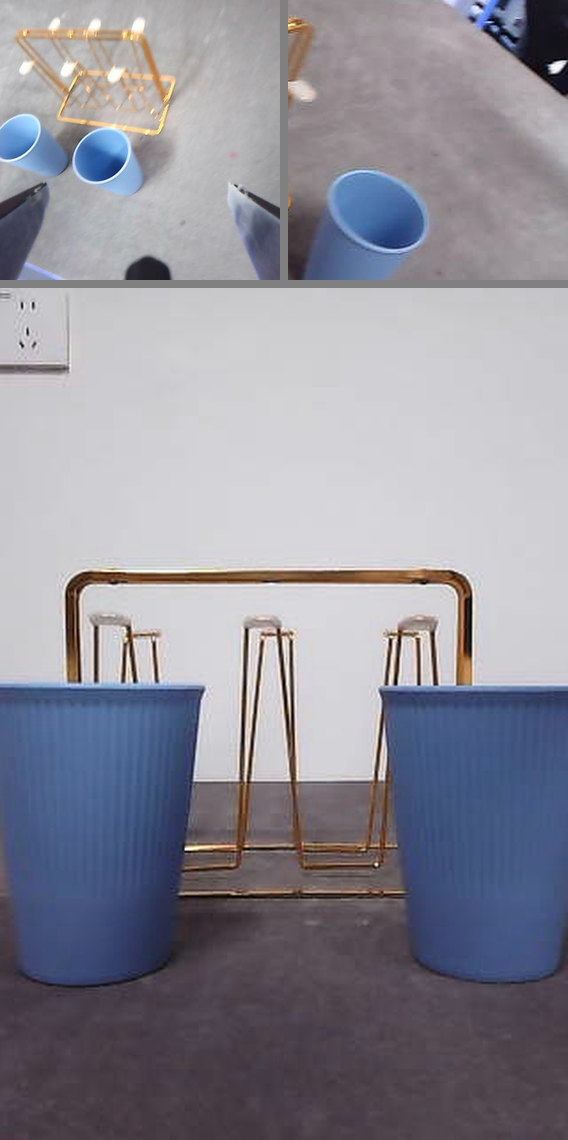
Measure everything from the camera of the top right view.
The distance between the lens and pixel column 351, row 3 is 949 millimeters.
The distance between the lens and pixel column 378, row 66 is 845 millimeters.
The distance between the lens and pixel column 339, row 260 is 458 millimeters.
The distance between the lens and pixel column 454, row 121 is 823 millimeters.
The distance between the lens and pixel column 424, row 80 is 867 millimeters.
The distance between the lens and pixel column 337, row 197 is 480 millimeters.
